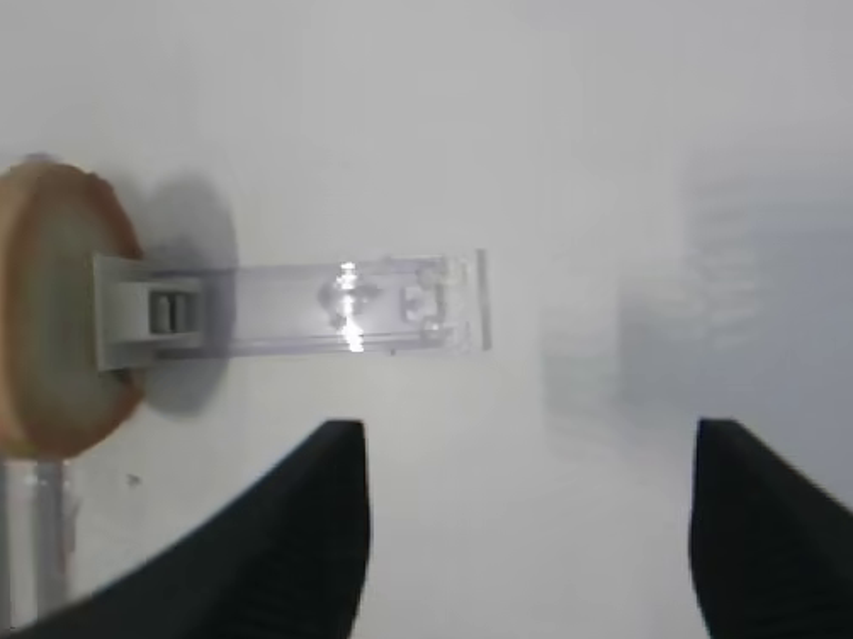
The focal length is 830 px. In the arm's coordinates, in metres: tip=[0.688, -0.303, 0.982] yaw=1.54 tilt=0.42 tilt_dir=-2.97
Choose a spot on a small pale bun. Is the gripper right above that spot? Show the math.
Small pale bun: at (53, 214)
Where the gripper would land: (570, 385)
Error right in the image: about -0.149 m
Error up in the image: about 0.054 m
Image right, in the arm's axes = (cos(yaw), sin(yaw)) = (cos(1.54), sin(1.54)) = (0.031, 1.000)
Image up, in the arm's axes = (-sin(yaw), cos(yaw)) = (-1.000, 0.031)
Move = error right * image right + error up * image up = -0.149 * (0.031, 1.000) + 0.054 * (-1.000, 0.031) = (-0.059, -0.147) m
New position = tip + move = (0.688, -0.303) + (-0.059, -0.147) = (0.629, -0.450) m
Distance to move = sqrt((-0.059)^2 + (-0.147)^2) = 0.158 m
Lined up (within 0.02 m)? 0.158 >= 0.02, so no
